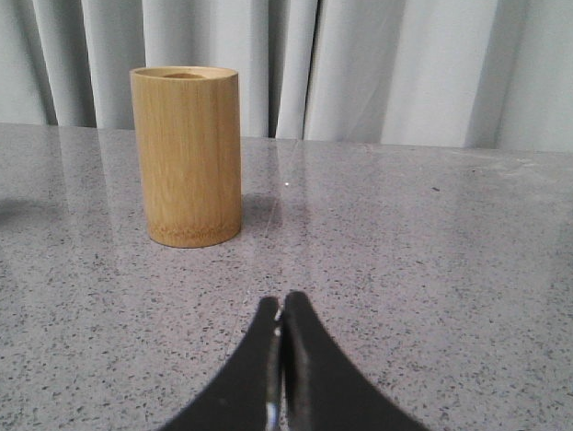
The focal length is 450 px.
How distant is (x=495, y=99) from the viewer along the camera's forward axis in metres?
0.66

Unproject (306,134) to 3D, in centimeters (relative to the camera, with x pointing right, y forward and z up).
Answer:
(3.1, 68.4, 12.2)

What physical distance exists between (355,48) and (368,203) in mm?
290

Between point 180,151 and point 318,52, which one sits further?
point 318,52

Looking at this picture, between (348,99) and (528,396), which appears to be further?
(348,99)

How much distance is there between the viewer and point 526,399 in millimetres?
226

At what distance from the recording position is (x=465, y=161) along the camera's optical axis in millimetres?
594

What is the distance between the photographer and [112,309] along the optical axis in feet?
0.91

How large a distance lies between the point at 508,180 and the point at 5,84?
0.72 m

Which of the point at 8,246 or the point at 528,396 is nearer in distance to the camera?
the point at 528,396

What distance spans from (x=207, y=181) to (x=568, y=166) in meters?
0.50

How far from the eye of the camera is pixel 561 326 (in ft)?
0.92

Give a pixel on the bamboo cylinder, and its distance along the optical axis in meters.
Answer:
(185, 155), 0.319 meters

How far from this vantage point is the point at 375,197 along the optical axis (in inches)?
18.43

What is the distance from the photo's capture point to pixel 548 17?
0.61 meters

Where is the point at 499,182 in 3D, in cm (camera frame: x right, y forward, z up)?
(24.3, 52.3, 3.7)

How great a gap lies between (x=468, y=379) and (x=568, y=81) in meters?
0.56

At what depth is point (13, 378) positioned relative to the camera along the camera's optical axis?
0.23 metres
